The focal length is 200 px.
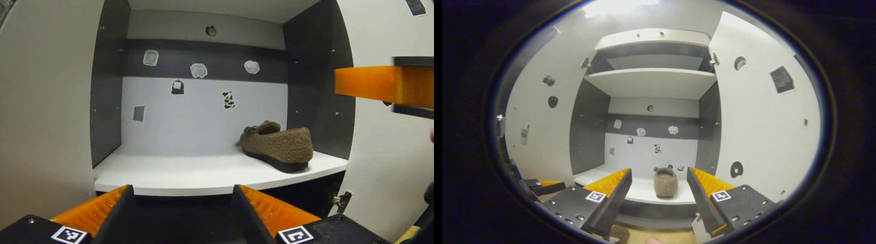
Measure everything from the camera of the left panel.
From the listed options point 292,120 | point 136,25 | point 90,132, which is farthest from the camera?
point 292,120

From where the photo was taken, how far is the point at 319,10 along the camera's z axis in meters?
0.371

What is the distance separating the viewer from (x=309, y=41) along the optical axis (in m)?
0.445

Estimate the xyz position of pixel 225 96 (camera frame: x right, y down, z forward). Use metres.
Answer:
(0.024, -0.082, 0.544)

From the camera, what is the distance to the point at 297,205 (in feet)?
1.597

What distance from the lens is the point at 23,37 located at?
7.0cm

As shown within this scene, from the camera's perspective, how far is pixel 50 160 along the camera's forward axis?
0.122 m

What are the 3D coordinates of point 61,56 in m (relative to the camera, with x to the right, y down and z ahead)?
(-0.142, -0.067, 0.129)

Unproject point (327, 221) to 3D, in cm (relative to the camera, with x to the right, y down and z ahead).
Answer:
(6.1, 6.1, 7.9)

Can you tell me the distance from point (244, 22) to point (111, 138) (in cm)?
52.3

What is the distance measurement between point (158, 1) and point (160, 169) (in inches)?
18.46

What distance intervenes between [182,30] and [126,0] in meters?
0.185

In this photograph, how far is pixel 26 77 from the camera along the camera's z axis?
0.084 m

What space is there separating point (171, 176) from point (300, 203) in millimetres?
393

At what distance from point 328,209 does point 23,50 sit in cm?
56.3

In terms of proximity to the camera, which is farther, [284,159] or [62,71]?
[284,159]

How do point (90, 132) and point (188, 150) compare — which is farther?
point (188, 150)

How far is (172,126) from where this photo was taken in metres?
0.526

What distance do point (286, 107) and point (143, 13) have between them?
0.538 metres

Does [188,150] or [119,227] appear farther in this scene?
[188,150]

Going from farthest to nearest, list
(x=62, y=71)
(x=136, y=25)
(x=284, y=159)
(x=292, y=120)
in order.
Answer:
(x=292, y=120) > (x=136, y=25) > (x=284, y=159) > (x=62, y=71)

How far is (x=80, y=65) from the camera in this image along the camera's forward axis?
0.565 feet

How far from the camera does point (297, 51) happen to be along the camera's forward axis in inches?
20.08
